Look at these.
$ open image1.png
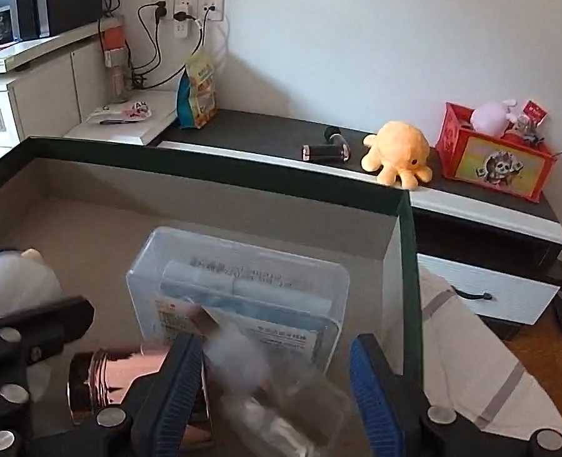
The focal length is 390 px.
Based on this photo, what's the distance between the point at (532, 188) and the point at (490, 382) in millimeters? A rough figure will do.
Around 1033mm, point to point.

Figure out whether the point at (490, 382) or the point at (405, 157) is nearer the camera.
The point at (490, 382) sits closer.

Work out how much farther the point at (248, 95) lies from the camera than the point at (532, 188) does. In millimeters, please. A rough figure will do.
Something like 256mm.

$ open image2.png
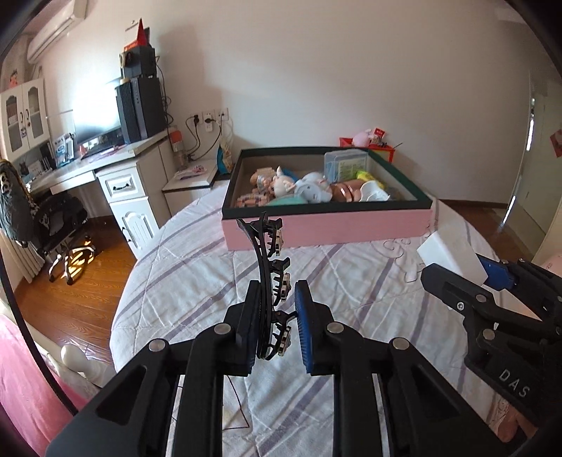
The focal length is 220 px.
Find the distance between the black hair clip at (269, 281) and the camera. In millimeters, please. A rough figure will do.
It's 117mm away.

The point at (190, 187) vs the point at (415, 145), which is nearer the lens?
It looks like the point at (190, 187) is nearer.

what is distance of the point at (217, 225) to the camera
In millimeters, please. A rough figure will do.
About 309mm from the camera.

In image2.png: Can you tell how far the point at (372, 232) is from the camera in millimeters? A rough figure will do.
Depth: 263mm.

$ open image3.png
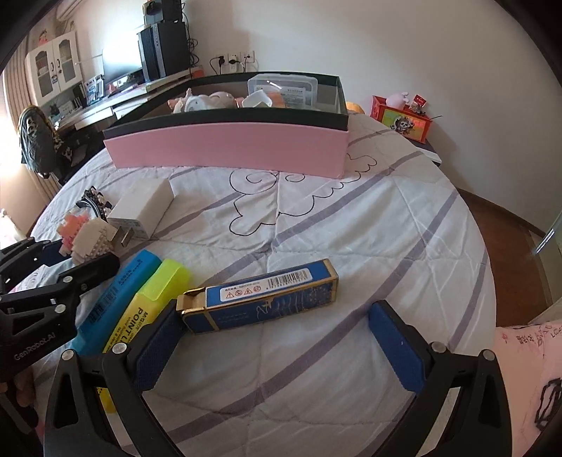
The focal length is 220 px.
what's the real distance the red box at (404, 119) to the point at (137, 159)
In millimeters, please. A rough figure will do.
~1235mm

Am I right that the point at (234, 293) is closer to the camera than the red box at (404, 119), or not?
Yes.

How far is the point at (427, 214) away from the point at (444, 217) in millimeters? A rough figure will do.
~21mm

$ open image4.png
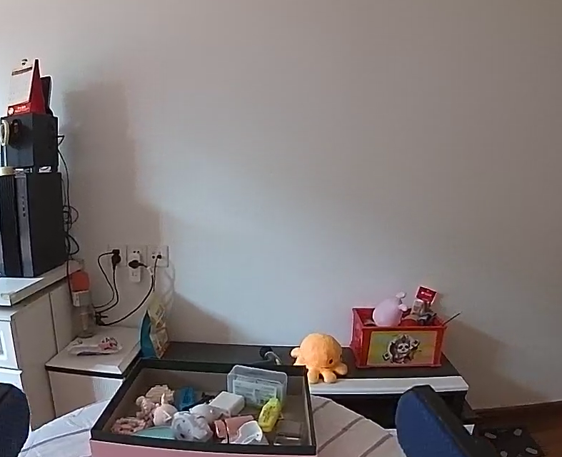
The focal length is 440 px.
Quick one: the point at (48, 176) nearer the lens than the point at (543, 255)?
Yes.

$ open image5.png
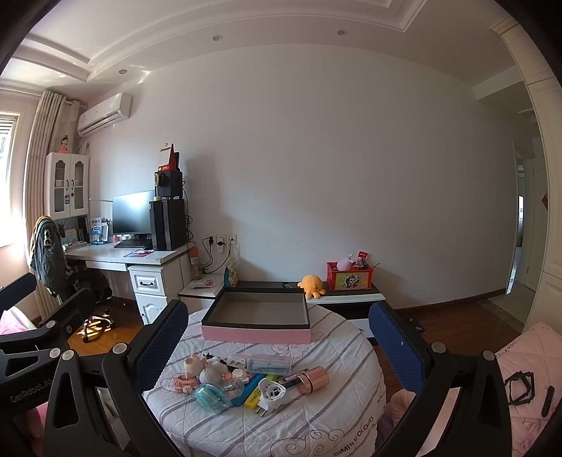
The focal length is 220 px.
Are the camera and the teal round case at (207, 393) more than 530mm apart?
No.

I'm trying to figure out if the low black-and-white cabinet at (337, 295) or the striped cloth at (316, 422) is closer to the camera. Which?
The striped cloth is closest.

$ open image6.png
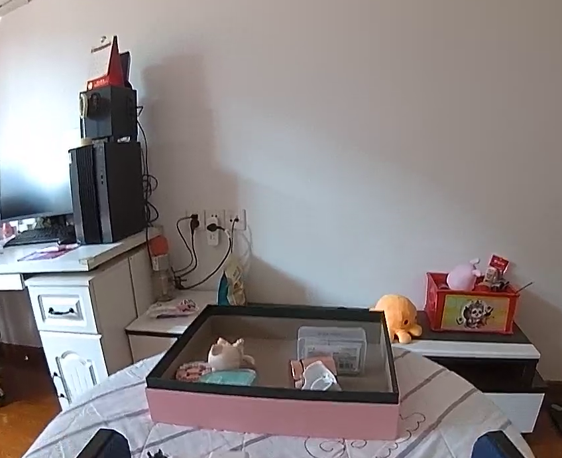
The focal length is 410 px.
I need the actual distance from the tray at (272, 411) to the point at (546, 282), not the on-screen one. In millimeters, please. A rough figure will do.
roughly 1568mm

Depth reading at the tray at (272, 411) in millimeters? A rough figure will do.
That's 400mm.

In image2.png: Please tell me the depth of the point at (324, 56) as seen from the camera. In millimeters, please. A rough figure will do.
Looks like 1011mm.

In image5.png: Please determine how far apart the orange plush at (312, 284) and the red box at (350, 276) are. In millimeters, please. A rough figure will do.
Just about 301mm.

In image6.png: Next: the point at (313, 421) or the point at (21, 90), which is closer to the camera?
The nearer one is the point at (313, 421).

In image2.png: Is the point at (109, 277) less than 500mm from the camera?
No.

